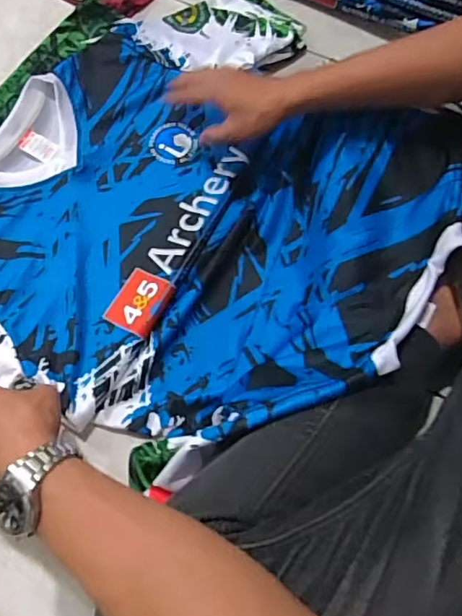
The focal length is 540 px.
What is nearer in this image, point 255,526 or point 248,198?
point 255,526

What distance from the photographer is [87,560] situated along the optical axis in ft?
1.18

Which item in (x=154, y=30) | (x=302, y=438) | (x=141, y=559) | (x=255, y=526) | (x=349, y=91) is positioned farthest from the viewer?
(x=154, y=30)

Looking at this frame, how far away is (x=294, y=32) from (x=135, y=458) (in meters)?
0.60

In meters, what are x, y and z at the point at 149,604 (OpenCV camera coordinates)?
(-0.046, 0.160, 0.332)

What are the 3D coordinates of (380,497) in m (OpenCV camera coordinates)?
(0.112, 0.138, 0.449)

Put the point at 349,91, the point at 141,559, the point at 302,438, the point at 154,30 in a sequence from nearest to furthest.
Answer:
the point at 141,559, the point at 302,438, the point at 349,91, the point at 154,30

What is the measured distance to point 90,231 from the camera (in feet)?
2.15

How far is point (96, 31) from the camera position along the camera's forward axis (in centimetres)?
74.5

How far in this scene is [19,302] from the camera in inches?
24.10

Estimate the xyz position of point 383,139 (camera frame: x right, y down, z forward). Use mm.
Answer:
(163, -184, 567)

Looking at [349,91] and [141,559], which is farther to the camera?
[349,91]

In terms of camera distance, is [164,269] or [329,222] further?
[164,269]

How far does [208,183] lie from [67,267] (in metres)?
0.20

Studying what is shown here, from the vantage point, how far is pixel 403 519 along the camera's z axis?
0.44 m

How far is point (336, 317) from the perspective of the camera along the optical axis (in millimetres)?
552

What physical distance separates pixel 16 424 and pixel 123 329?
20.9 centimetres

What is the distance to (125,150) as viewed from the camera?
2.272 feet

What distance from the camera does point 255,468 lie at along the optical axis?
0.45 meters

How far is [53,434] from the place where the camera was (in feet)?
1.40

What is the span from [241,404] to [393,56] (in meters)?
0.36

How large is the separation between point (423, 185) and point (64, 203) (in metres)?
0.42

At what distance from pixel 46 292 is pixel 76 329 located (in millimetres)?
57
